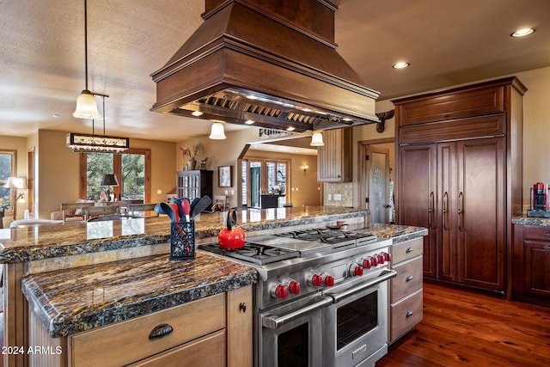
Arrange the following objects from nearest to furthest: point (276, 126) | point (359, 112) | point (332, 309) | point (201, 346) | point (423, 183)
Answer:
point (201, 346) < point (332, 309) < point (359, 112) < point (276, 126) < point (423, 183)

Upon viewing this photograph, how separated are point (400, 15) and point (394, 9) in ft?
0.42

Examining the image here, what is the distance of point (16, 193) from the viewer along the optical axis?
30.2 ft

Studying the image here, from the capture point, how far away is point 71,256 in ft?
5.10

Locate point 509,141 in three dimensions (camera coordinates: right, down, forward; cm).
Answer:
(248, -45, 352)

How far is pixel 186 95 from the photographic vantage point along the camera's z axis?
1683 mm

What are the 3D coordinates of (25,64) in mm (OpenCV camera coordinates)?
(-2716, -1300, 3617)

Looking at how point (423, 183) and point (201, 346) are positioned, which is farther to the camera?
point (423, 183)

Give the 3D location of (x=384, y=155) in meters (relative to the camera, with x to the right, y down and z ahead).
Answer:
(2.02, -0.51, 6.12)

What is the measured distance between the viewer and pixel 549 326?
9.63ft

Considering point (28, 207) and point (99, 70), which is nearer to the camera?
point (99, 70)

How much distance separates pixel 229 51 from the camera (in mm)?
1523

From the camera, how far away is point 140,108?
5.77 meters

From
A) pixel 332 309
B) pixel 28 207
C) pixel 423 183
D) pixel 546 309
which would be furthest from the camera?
pixel 28 207

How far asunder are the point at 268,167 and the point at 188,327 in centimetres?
1037

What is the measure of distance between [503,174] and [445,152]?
2.08ft

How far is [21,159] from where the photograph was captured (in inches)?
363

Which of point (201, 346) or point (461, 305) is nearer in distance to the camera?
point (201, 346)

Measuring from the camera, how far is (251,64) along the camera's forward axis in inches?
62.2

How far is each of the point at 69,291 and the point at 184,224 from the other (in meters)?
0.62

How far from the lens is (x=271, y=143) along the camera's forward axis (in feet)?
28.3

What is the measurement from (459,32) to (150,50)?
2.86 metres

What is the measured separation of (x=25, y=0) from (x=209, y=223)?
80.6 inches
